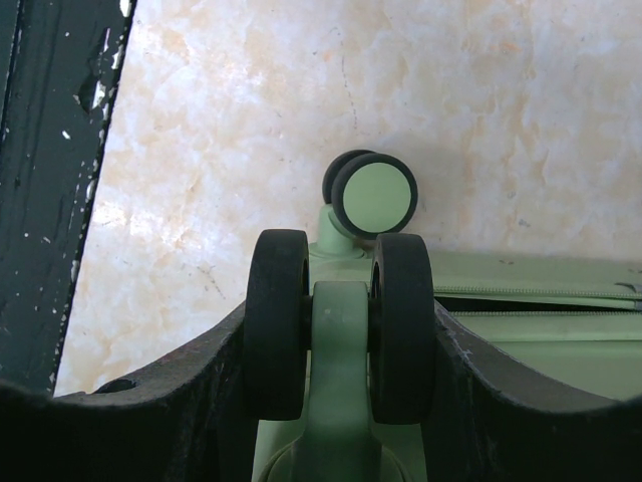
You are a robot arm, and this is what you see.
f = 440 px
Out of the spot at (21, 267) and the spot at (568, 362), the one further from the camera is the spot at (21, 267).
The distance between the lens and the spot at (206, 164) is 32 centimetres.
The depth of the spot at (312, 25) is 29 centimetres.
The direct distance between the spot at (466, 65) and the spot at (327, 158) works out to 12 centimetres.
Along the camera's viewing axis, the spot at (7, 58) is 29 centimetres out.
